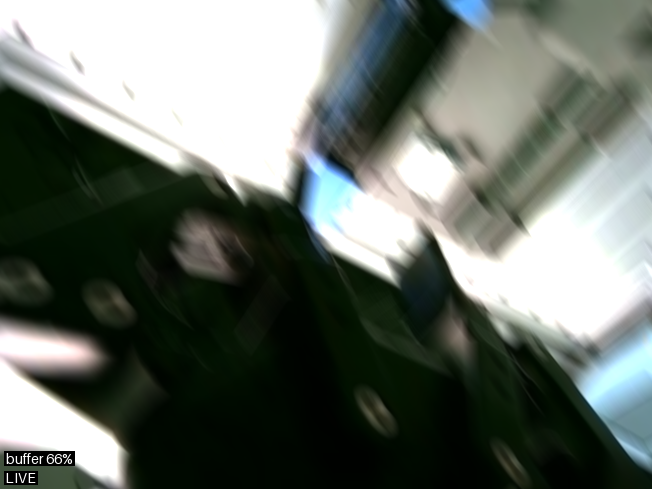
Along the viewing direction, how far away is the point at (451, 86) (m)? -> Around 0.281 metres
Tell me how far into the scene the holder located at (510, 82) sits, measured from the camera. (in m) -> Around 0.280 metres
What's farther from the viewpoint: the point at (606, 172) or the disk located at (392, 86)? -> The point at (606, 172)
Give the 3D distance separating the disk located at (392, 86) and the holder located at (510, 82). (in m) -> Around 0.179 metres
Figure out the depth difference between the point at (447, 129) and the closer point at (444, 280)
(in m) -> Around 0.170 metres
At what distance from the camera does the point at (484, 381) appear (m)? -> Around 0.085 metres
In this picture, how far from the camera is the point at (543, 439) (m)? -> Around 0.091 metres
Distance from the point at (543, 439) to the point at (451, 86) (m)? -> Around 0.248 metres
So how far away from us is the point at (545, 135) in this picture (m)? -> Around 0.279 metres
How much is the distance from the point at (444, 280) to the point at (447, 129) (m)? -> Around 0.202 metres
